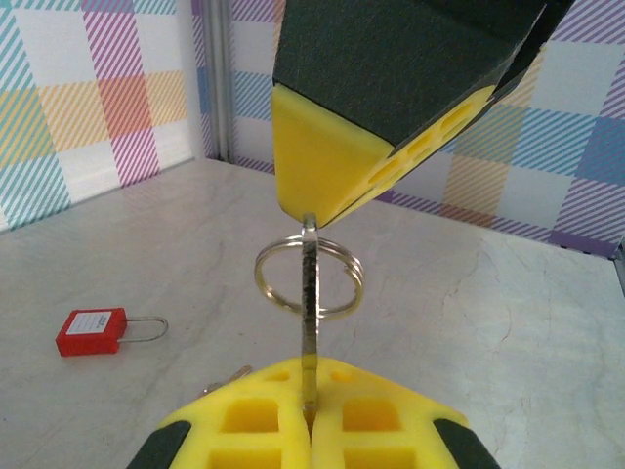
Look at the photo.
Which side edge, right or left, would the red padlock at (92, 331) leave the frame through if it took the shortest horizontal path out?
Left.

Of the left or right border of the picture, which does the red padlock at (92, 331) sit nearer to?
Left.

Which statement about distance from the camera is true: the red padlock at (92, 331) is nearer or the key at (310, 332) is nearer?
The key is nearer.

